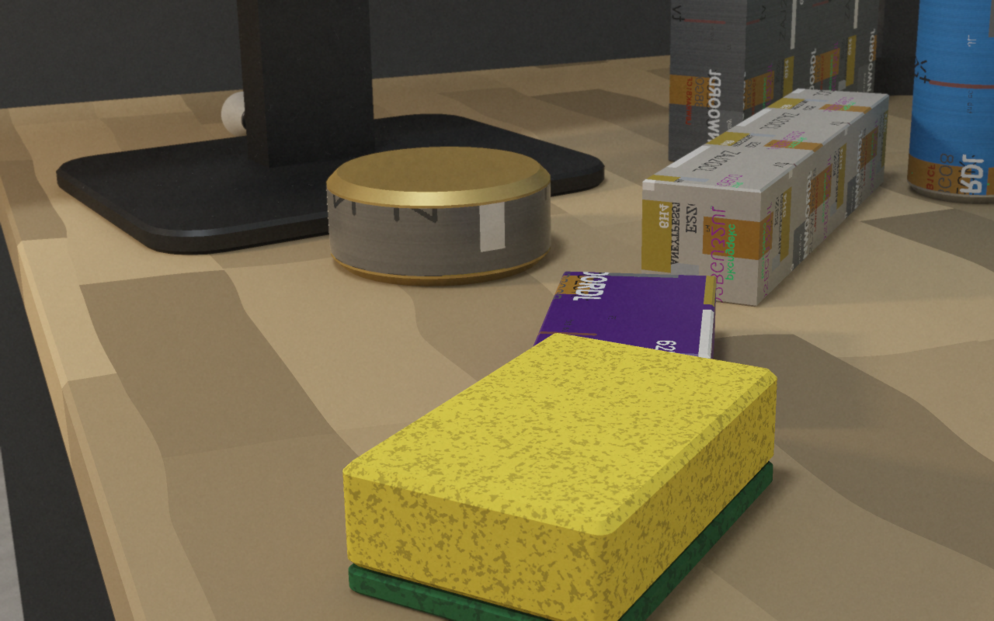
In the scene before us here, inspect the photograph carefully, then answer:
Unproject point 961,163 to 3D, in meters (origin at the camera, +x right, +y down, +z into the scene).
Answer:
(0.197, -0.062, 0.618)

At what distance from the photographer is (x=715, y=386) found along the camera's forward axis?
13.61 inches

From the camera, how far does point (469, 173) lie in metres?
0.543

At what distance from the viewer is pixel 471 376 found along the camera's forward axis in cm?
44.0

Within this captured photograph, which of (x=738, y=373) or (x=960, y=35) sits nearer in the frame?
(x=738, y=373)

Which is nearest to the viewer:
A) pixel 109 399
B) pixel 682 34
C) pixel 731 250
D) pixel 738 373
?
pixel 738 373

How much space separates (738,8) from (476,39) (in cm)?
43.8

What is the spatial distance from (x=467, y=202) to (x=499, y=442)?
210 millimetres

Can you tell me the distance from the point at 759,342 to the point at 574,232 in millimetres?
146

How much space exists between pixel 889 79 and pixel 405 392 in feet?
1.771

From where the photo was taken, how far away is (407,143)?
71.9cm

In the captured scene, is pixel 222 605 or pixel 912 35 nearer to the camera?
pixel 222 605

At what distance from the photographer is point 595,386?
34.7 centimetres

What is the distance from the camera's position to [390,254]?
0.522 m

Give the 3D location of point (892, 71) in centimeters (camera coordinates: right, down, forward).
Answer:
(23.6, -14.3, 87.0)

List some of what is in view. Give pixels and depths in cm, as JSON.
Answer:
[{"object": "monitor", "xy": [286, 141], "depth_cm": 67.3}, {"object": "sponge", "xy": [561, 484], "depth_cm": 29.6}]

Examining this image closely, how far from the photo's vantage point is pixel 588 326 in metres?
0.417

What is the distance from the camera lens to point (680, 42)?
2.274 feet
